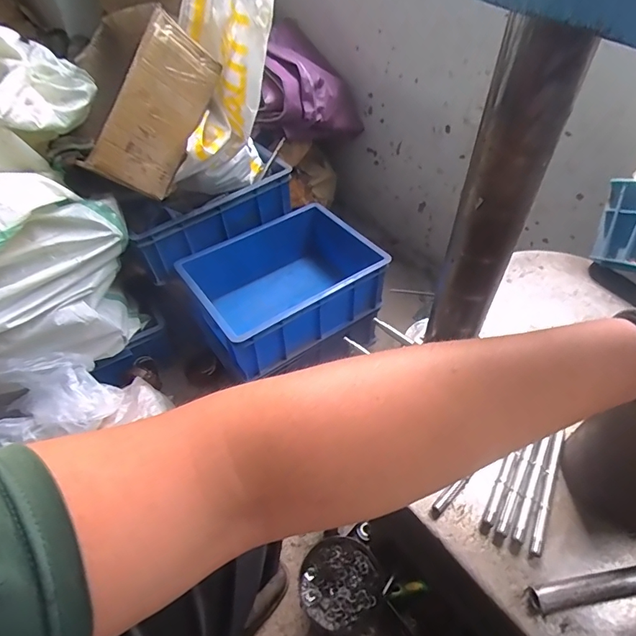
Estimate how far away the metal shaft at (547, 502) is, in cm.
45.1
